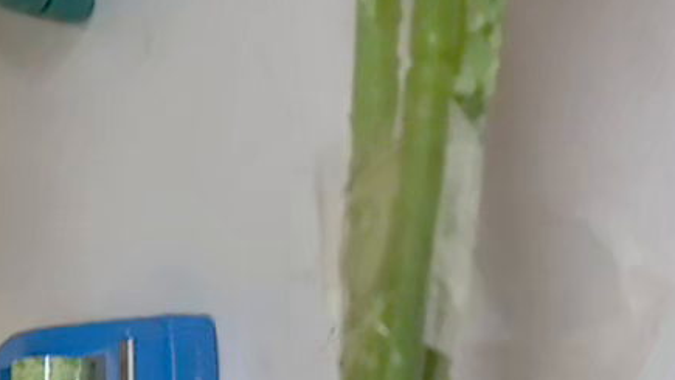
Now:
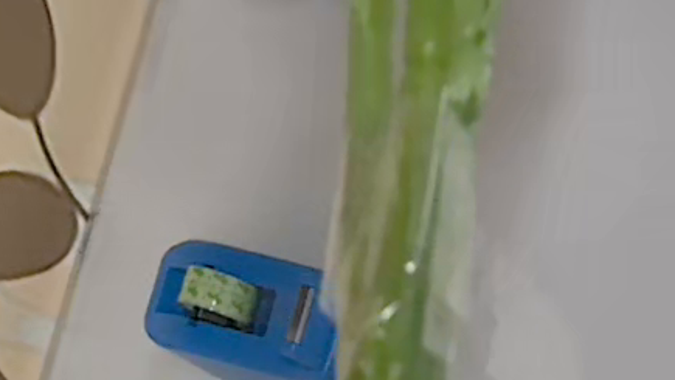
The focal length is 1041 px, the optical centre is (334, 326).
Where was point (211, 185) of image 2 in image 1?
[24, 271]
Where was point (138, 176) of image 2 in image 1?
out of view
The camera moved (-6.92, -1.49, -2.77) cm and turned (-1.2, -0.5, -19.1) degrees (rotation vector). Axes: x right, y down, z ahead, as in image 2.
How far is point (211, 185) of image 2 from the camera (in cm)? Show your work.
Match in image 1: (24, 271)
Lens distortion: small, but non-square pixels can throw off triangulation
Depth by eye ≈ 60.8 cm
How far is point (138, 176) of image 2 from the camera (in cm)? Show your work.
Match in image 1: out of view, so can't triangulate
Depth by eye ≈ 66.1 cm
